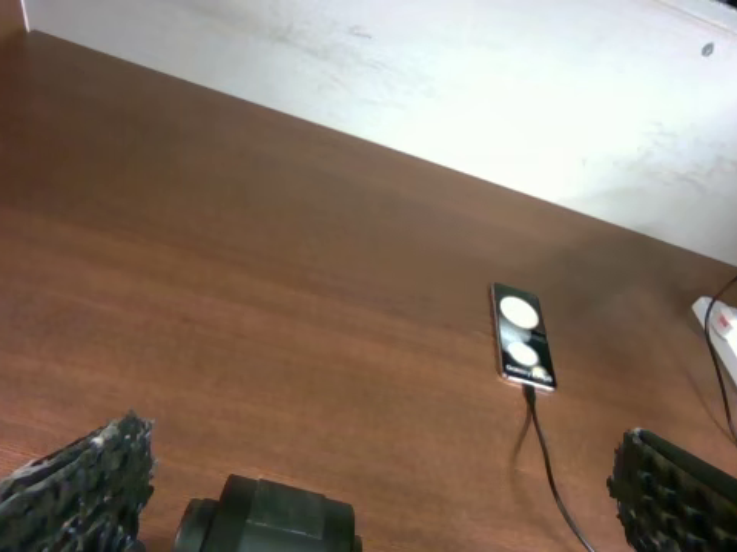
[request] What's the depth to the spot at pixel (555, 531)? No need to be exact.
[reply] 45 centimeters
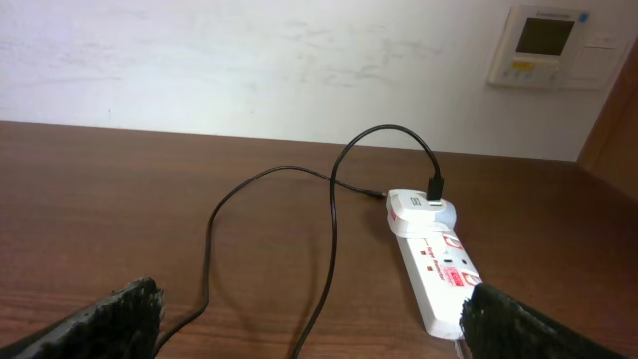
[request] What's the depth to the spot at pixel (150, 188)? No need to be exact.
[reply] 44 centimeters
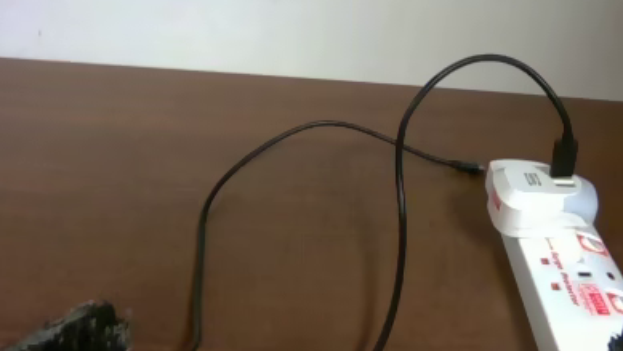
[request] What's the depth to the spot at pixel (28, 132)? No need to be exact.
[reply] 50 centimeters
